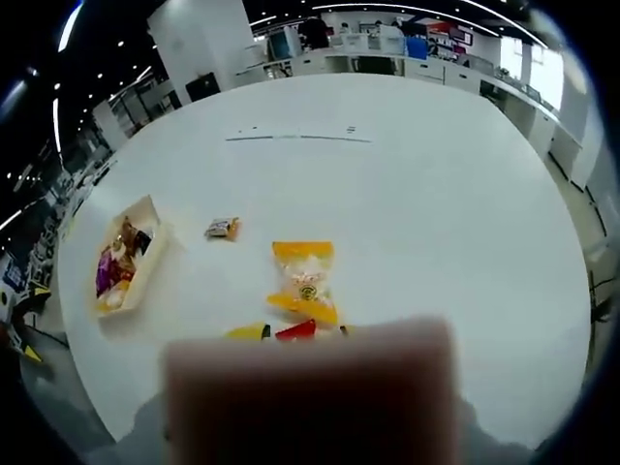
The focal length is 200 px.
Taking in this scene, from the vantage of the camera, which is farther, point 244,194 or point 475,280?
point 244,194

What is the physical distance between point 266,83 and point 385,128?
0.722 metres

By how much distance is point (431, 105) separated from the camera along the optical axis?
0.350 m

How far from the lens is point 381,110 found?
1.116 ft

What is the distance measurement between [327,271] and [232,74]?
290.0cm

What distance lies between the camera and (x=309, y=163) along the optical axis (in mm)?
261

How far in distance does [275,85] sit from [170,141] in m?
0.448

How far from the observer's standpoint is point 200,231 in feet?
0.735

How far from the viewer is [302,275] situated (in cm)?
15.3

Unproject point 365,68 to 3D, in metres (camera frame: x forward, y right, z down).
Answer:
(1.948, 0.746, -2.194)

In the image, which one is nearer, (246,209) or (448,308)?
(448,308)

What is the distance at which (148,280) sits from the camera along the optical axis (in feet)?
0.612

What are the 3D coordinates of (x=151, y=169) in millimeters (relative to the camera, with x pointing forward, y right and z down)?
(409, -419, -178)

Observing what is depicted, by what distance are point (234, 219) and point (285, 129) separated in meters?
0.220

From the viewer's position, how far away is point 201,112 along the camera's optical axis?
0.642 meters

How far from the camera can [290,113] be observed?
39.0 centimetres

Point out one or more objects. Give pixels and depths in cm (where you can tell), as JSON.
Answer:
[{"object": "small brown-and-orange packet", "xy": [222, 229], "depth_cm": 20.4}, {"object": "yellow packet", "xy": [303, 281], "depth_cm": 15.0}, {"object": "tray", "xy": [145, 214], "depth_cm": 25.3}, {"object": "blurred pinkish block", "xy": [305, 387]}]

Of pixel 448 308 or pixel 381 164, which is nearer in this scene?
pixel 448 308
